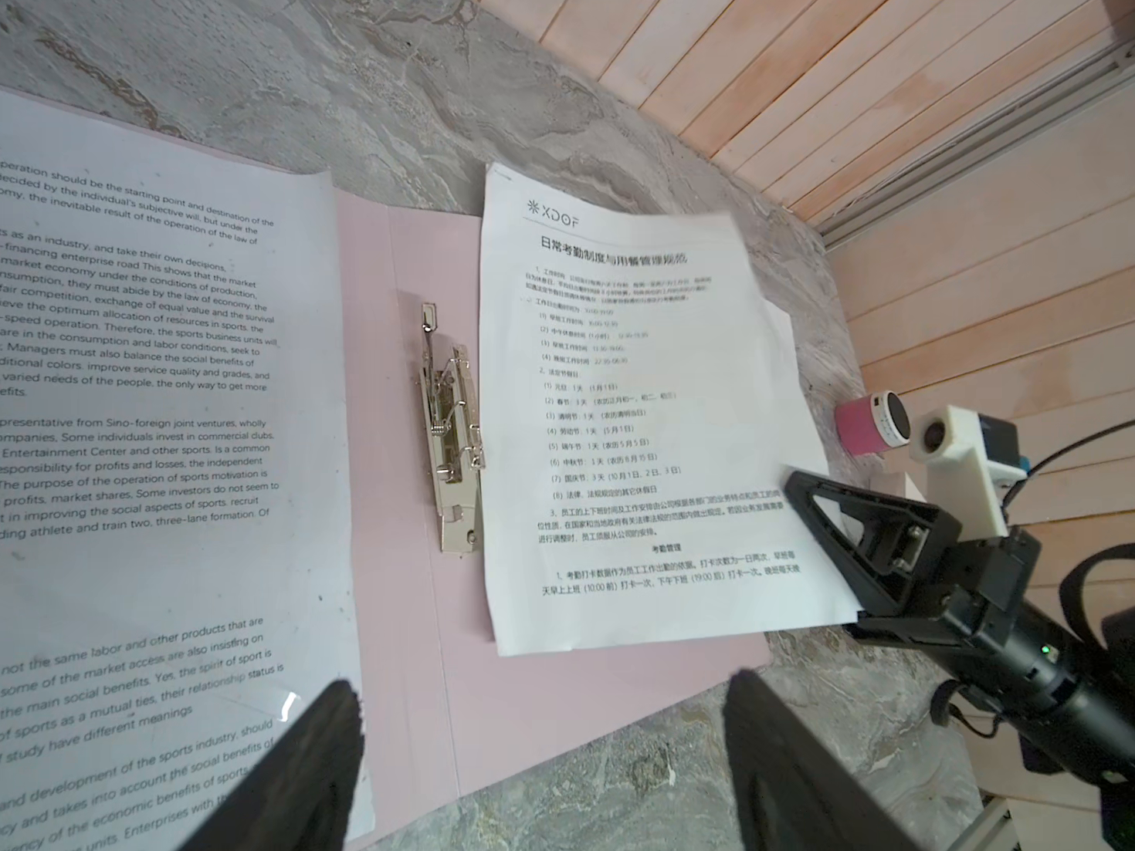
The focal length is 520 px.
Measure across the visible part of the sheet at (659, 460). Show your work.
Physical size ≈ 33.3 cm
Edge pixels: (638, 216), (676, 639)
Size in the image = √((676 - 638)² + (639 - 216)²) = 425 px
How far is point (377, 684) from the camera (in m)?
0.240
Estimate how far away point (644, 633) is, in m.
0.308
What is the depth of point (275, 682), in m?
0.218
